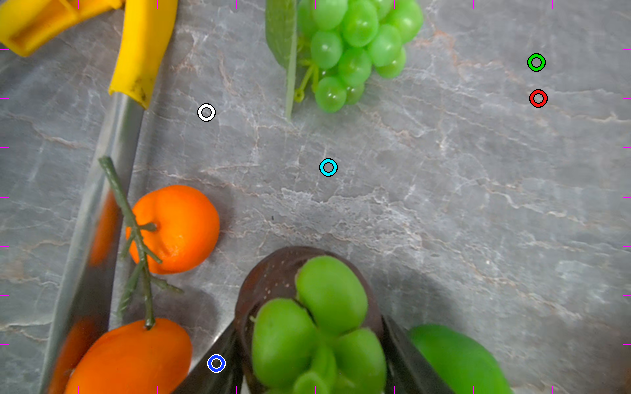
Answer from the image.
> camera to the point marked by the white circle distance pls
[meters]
around 0.142 m
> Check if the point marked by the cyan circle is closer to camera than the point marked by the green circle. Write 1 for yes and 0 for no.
1
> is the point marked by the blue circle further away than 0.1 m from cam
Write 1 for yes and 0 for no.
0
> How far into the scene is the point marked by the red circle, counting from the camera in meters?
around 0.170 m
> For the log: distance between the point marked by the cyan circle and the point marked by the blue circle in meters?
around 0.110 m
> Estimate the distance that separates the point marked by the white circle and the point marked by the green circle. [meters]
around 0.251 m
